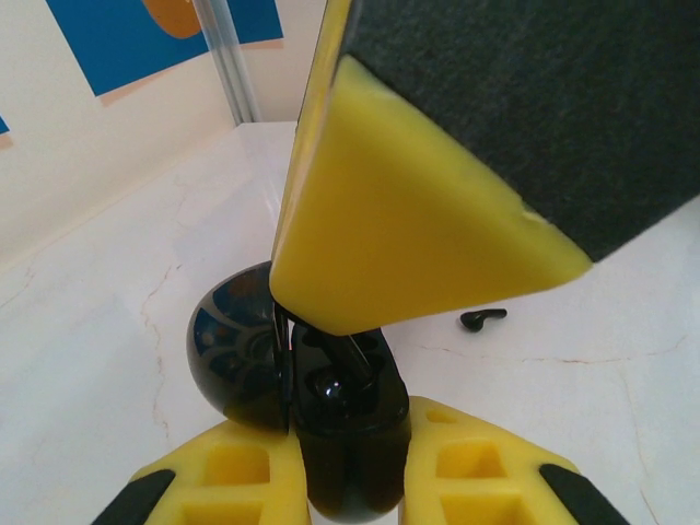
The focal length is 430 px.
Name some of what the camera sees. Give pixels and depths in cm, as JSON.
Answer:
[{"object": "earbud", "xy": [331, 385], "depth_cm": 7.7}, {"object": "black charging case", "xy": [356, 429], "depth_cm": 6.8}, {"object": "table", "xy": [88, 361], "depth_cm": 34.2}]

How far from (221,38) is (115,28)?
0.652 feet

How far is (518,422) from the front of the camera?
9.26 inches

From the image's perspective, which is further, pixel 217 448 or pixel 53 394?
pixel 53 394

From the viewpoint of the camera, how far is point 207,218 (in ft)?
1.68

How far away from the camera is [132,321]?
0.37 meters

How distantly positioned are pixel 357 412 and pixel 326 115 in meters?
0.05

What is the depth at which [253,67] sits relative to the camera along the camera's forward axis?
0.80 meters

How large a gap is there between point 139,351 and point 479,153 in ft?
1.18

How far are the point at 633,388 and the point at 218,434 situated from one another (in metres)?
0.25

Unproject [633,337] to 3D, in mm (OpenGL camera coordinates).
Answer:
(177, -48, -266)

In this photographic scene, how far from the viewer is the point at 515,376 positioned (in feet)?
0.85

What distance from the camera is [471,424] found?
74 millimetres

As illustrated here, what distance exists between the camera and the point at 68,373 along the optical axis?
334mm

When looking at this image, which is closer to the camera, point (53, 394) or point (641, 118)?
point (641, 118)

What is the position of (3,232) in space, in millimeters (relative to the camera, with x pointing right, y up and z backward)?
(-420, 33, -515)

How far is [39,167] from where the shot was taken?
542mm

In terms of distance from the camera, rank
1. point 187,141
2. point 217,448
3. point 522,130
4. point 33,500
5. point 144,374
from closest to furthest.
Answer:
point 522,130, point 217,448, point 33,500, point 144,374, point 187,141
